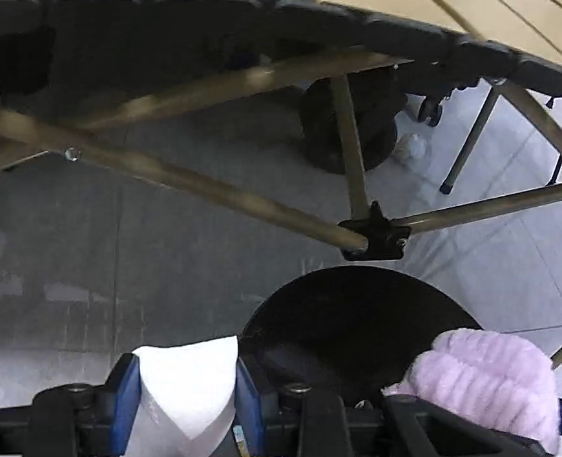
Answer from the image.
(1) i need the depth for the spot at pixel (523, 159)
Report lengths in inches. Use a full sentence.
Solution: Looking through the camera, the spot at pixel (523, 159) is about 44.8 inches away.
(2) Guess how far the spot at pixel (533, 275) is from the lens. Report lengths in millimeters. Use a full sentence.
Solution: The camera sees the spot at pixel (533, 275) at a depth of 850 millimeters.
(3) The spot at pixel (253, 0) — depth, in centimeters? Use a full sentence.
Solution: The camera is separated from the spot at pixel (253, 0) by 12.4 centimeters.
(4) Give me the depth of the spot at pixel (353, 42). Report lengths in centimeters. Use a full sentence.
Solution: The spot at pixel (353, 42) is at a depth of 13.6 centimeters.
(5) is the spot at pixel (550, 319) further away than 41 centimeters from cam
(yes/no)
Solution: yes
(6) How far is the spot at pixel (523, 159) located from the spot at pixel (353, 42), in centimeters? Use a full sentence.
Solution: Measured in 3D, the distance from the spot at pixel (523, 159) to the spot at pixel (353, 42) is 118.1 centimeters.
